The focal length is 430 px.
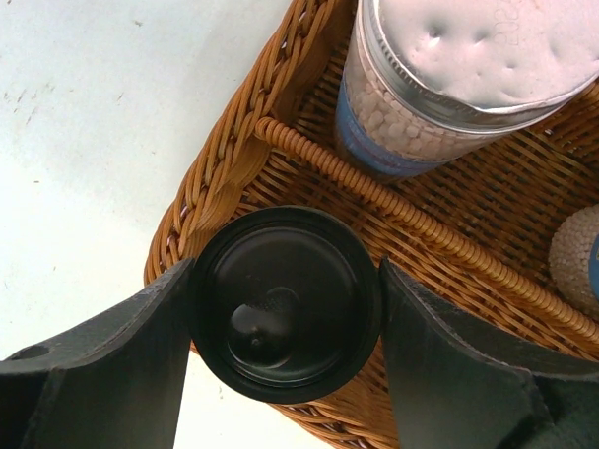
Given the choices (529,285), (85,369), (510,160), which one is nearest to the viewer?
(85,369)

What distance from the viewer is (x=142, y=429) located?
86 millimetres

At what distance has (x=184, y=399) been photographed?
261mm

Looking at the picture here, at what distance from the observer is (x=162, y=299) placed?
0.338 feet

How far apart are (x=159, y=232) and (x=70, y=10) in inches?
6.72

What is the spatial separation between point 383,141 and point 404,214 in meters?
0.051

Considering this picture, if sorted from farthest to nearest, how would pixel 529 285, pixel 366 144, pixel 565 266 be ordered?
pixel 565 266 > pixel 529 285 > pixel 366 144

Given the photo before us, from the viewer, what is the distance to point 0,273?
10.51 inches

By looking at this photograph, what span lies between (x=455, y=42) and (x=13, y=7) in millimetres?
291

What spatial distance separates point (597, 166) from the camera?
0.229 m

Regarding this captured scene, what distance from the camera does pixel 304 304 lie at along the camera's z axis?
0.421ft

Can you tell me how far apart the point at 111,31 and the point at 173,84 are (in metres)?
0.052

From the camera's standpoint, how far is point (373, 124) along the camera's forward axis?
0.450ft

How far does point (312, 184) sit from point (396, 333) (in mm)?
135

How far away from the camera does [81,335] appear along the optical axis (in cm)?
8.3

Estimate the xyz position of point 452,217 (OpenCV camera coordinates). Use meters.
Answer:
(0.086, -0.004, 0.241)

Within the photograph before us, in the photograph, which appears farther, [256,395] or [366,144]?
[366,144]

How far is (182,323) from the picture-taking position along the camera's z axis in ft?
0.389

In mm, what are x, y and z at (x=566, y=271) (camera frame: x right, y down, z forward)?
(136, 24, 217)

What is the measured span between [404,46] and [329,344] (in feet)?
0.278

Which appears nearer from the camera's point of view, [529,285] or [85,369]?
[85,369]

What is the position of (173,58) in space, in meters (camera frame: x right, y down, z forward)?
(-0.077, -0.101, 0.256)

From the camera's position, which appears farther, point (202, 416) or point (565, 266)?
point (202, 416)
